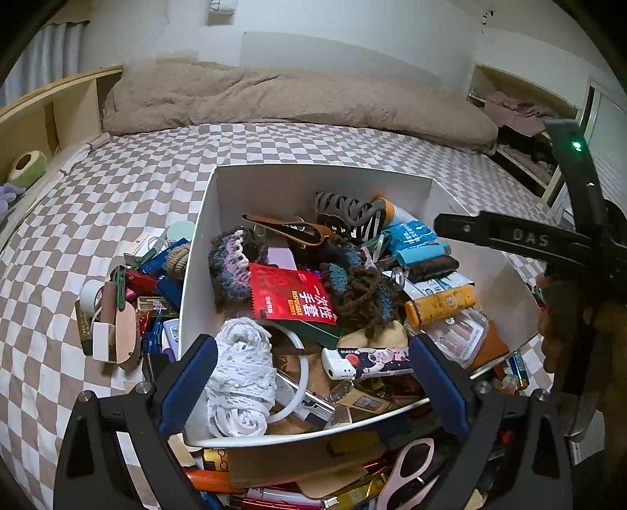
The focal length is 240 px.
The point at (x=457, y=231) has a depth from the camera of 15 cm.
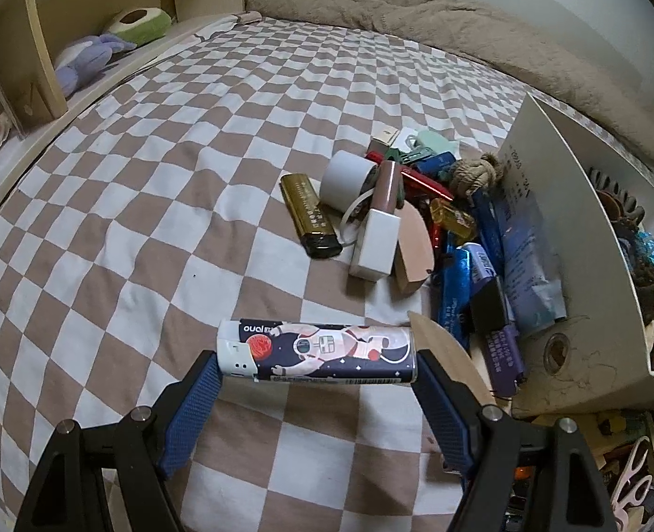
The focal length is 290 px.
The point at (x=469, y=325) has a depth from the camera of 17 cm.
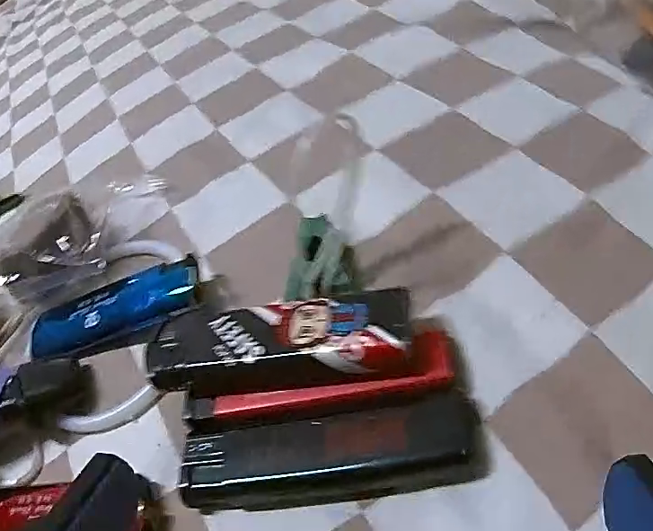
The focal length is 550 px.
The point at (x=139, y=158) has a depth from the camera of 27 cm.
